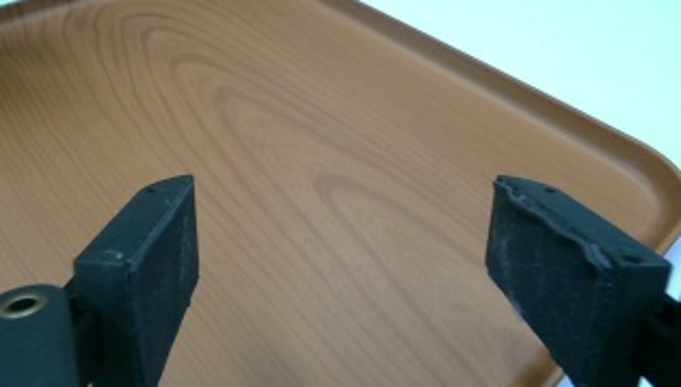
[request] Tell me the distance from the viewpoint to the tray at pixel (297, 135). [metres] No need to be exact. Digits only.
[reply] 0.24
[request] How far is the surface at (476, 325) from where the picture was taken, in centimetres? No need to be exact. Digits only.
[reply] 17
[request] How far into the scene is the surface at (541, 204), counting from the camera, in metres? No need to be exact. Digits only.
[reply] 0.09
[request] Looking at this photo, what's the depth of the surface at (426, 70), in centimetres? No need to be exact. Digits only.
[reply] 28
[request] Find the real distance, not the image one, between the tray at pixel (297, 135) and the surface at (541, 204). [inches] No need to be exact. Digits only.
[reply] 6
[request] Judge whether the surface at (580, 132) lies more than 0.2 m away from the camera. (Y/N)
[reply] Y
